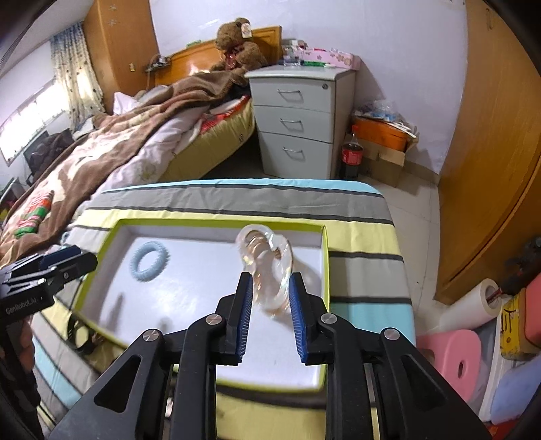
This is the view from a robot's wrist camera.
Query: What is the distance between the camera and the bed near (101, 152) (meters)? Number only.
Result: 0.720
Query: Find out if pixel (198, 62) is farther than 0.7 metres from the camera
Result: Yes
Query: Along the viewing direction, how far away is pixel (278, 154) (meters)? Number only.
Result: 0.996
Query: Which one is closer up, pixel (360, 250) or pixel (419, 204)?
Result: pixel (360, 250)
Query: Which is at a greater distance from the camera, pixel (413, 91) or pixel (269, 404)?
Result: pixel (413, 91)
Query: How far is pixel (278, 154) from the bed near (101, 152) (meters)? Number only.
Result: 0.907
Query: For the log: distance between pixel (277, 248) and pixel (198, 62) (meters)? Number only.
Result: 1.751
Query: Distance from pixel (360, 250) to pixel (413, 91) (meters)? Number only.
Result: 1.122
